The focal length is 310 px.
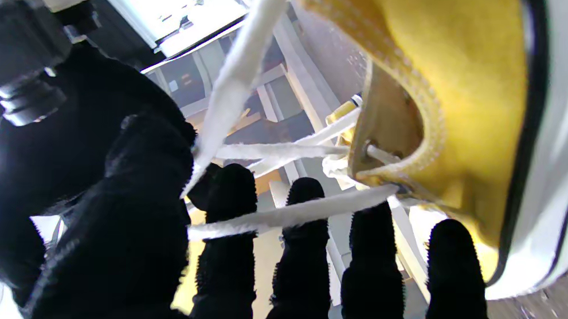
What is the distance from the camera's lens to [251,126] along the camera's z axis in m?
0.82

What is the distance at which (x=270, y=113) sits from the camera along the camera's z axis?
0.83m

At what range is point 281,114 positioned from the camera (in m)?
0.81

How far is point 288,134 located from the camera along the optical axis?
2.524 ft

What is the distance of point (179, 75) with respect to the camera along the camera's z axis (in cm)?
104.7

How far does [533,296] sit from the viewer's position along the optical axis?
182 millimetres
